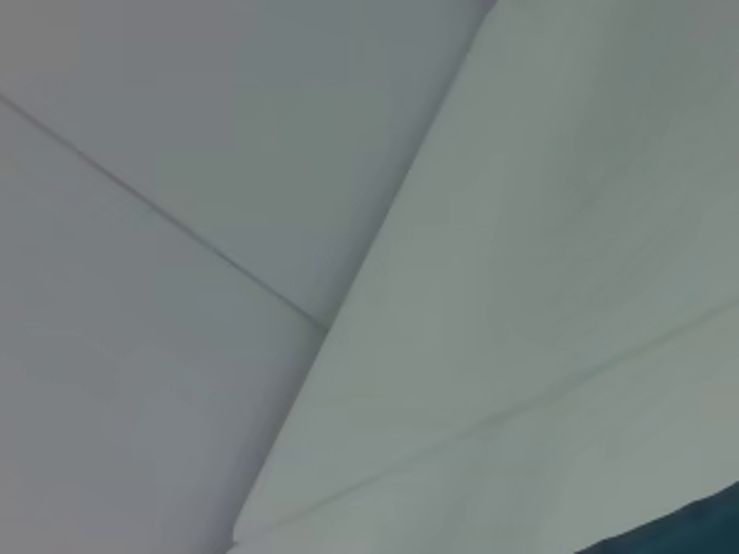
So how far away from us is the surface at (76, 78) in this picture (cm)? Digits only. 109.4
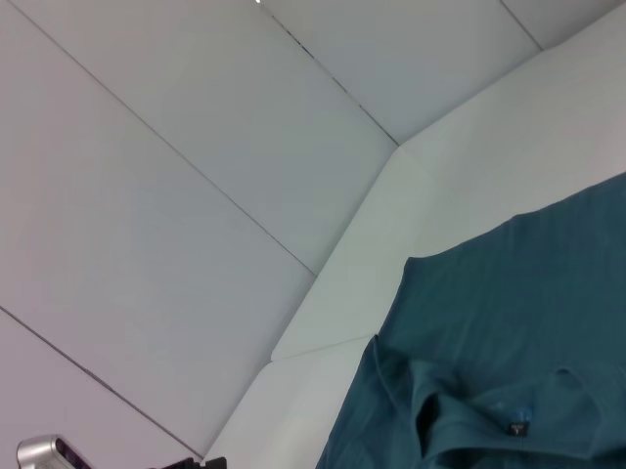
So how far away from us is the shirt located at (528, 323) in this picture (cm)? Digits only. 52.7
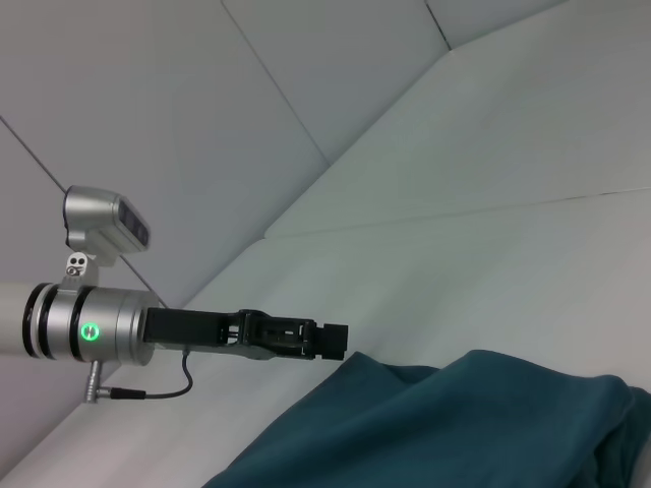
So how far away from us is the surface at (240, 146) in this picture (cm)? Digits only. 100.8
